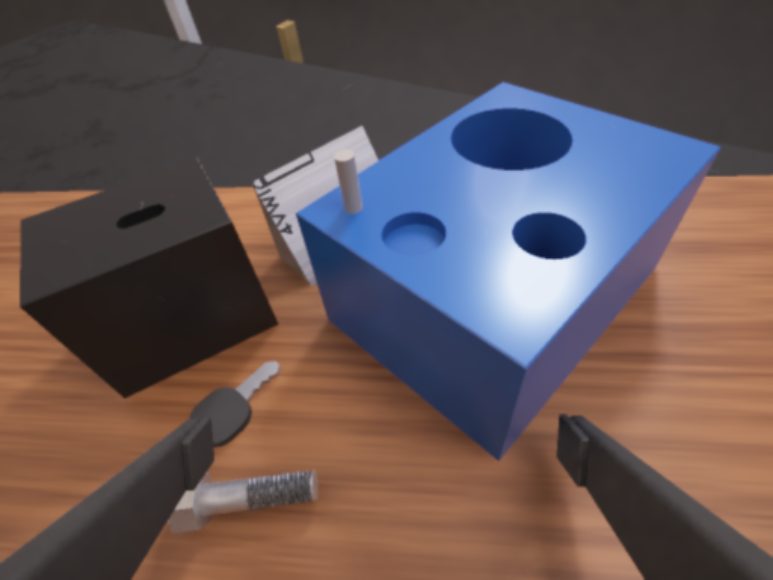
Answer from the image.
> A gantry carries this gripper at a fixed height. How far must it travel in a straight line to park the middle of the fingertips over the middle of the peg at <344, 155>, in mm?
66
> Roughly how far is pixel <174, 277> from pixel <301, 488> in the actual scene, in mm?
86
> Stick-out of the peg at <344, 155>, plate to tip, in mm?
21
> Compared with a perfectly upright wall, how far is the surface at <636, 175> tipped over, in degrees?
90
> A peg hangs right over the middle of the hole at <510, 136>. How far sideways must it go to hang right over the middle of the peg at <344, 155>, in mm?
72
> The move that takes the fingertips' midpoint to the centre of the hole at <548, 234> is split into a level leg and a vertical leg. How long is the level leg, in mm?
71
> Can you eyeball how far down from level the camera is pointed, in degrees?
49
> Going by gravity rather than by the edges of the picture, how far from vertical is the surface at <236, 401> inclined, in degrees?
88
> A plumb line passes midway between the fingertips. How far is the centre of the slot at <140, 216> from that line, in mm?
112
